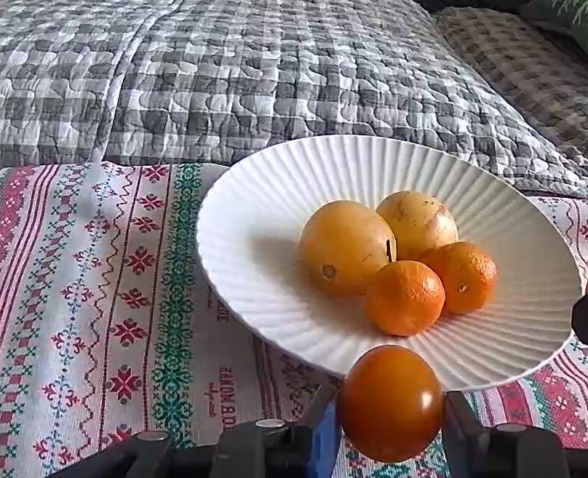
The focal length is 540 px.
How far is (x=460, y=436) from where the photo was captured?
0.11 metres

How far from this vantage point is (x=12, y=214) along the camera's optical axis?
31.7cm

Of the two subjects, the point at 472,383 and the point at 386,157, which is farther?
the point at 386,157

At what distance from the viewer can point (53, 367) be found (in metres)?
0.23

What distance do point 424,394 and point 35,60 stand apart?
381 millimetres

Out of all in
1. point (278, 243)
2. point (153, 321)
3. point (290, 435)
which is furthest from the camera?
point (278, 243)

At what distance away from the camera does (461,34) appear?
705 millimetres

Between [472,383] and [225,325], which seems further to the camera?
[225,325]

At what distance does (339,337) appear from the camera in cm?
24.7

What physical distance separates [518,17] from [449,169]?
0.56m

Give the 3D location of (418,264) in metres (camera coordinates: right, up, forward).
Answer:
(0.059, -0.012, 0.255)

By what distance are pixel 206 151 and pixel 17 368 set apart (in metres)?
0.20

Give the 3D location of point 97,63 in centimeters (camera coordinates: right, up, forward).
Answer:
(-15.1, 13.1, 37.6)

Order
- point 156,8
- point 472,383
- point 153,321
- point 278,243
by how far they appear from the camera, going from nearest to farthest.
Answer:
point 472,383 → point 153,321 → point 278,243 → point 156,8

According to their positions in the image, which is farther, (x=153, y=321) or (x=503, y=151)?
(x=503, y=151)

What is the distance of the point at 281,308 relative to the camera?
25.4 centimetres

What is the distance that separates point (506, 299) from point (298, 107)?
0.20 m

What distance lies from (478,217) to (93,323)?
9.34 inches

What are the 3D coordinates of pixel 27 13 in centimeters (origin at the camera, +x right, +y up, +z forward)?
(-27.4, 22.4, 46.1)

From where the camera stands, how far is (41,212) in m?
0.32

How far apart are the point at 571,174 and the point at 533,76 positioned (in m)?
0.22

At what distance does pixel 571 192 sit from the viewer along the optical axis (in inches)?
14.41

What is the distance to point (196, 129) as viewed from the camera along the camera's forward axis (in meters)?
0.37
